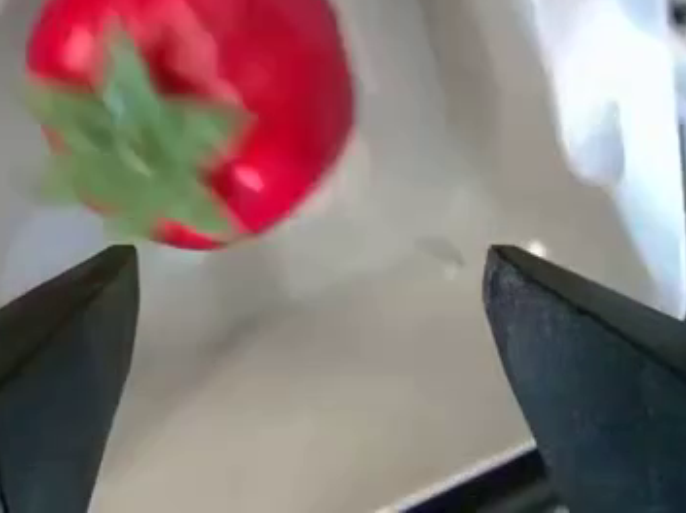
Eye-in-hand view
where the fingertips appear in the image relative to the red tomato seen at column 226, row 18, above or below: Below.
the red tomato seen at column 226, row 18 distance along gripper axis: 1.8cm.
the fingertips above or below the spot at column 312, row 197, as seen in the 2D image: Below.
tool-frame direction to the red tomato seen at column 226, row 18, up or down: Up.
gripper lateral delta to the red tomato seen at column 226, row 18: 1.7cm to the left.
